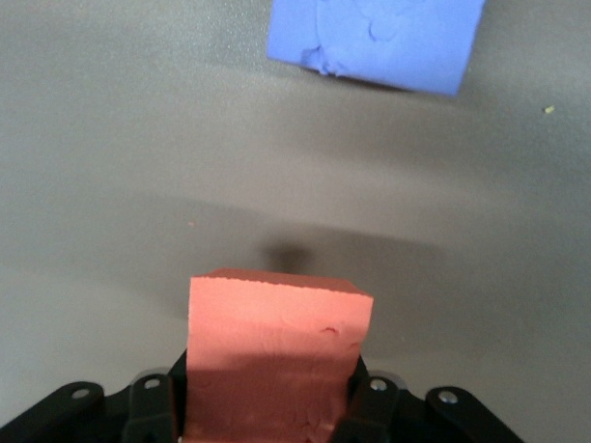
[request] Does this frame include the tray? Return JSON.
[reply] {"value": false}
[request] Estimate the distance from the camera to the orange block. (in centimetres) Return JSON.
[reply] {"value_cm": 11.6}
